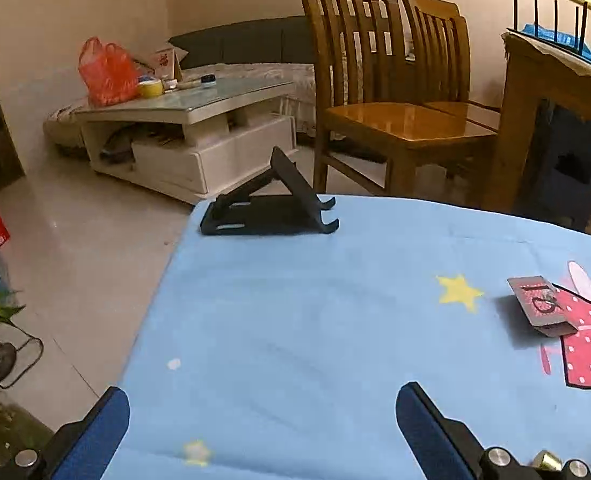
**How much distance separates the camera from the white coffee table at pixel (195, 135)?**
115.9 cm.

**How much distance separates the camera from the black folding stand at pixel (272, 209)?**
37.1 cm.

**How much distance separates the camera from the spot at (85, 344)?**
77.7 cm.

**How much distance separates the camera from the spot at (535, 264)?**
30.4 cm.

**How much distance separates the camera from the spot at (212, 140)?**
122.2 cm.

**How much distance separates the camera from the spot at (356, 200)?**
40.7 cm.

